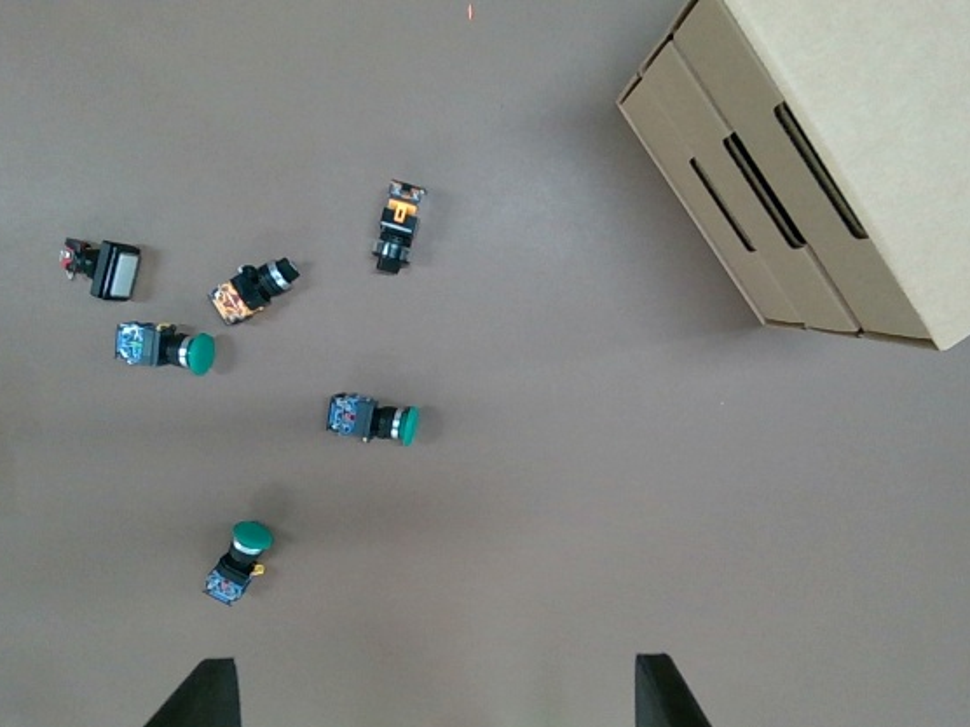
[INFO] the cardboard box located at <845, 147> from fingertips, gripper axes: Right: 20.6 centimetres / up: 18.2 centimetres / forward: 21.2 centimetres.
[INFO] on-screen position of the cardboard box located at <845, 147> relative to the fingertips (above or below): Above.
